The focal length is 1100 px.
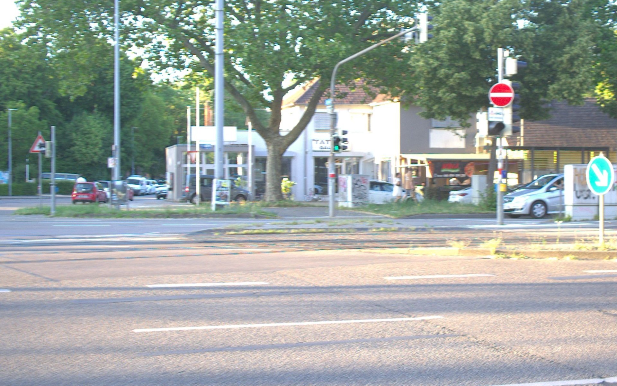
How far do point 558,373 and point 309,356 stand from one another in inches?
67.2

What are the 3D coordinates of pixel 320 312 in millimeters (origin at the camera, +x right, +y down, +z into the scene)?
(123, 1095, 9817)

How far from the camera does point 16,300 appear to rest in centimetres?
1040

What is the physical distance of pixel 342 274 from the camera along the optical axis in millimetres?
12921

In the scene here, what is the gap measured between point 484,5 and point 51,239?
85.6 feet

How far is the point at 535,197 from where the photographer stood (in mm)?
37735

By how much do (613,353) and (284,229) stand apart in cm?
1238

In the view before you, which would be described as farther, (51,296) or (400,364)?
(51,296)

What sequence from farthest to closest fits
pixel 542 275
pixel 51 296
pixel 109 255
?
pixel 109 255
pixel 542 275
pixel 51 296

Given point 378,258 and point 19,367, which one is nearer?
point 19,367

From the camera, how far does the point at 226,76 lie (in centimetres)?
4834

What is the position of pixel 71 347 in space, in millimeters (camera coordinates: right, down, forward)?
(-1689, 1130, 7908)

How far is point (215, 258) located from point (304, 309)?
175 inches

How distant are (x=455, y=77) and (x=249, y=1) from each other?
10954 mm

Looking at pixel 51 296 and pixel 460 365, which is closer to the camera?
pixel 460 365

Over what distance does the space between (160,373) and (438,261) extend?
7.61 metres

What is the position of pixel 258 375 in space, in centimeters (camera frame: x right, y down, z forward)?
(-30, 117, 694)

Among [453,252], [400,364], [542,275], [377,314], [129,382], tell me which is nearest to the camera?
[129,382]

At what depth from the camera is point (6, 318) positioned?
9.26 m

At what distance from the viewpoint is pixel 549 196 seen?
37818 millimetres

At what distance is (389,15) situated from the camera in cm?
4809

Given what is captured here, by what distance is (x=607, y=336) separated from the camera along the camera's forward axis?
8.69 metres

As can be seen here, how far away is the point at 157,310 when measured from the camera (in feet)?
32.1
